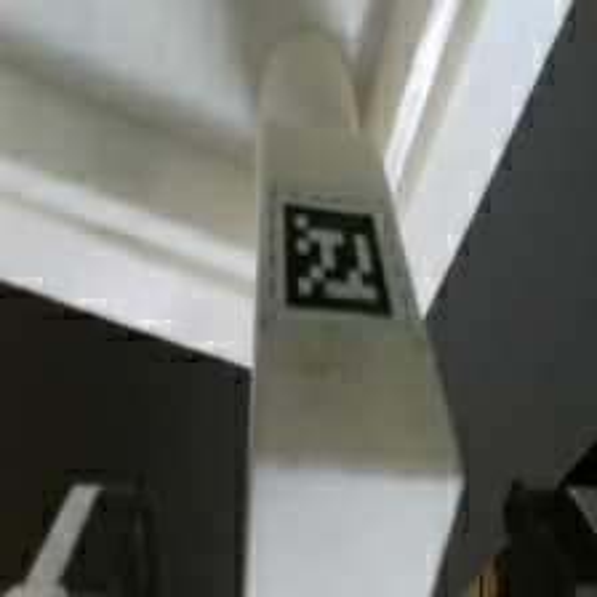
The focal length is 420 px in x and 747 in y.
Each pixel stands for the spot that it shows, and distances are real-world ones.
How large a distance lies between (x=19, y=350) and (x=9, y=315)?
1.1cm

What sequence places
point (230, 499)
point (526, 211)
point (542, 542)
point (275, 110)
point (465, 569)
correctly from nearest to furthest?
1. point (542, 542)
2. point (275, 110)
3. point (526, 211)
4. point (230, 499)
5. point (465, 569)

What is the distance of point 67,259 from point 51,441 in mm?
95

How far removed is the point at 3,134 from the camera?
127 mm

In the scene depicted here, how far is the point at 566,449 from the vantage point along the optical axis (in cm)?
22.5

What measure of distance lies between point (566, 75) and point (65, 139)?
16.4cm

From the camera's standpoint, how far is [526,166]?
15.6 cm

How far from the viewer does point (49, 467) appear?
211mm

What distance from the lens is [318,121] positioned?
12.1 centimetres

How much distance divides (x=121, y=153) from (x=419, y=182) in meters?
0.093

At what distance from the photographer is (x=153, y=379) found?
18.9cm

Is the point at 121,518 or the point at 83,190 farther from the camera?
the point at 83,190

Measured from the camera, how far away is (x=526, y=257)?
17.3 centimetres

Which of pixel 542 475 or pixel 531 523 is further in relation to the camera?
pixel 542 475

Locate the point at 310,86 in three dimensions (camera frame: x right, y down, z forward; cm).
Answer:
(0.2, -3.4, 12.4)

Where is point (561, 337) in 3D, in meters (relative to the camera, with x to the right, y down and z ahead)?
(0.117, 0.011, 0.192)

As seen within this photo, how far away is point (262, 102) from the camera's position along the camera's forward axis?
0.440 ft

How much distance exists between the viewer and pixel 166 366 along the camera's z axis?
187 mm

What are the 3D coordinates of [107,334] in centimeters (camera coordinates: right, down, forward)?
(-8.3, 1.0, 17.9)

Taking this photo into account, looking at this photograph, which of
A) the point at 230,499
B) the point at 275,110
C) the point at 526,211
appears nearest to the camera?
the point at 275,110

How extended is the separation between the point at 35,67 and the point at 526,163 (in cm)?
16.8

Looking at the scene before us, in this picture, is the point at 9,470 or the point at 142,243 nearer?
the point at 142,243

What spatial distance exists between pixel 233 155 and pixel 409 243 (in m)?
0.062
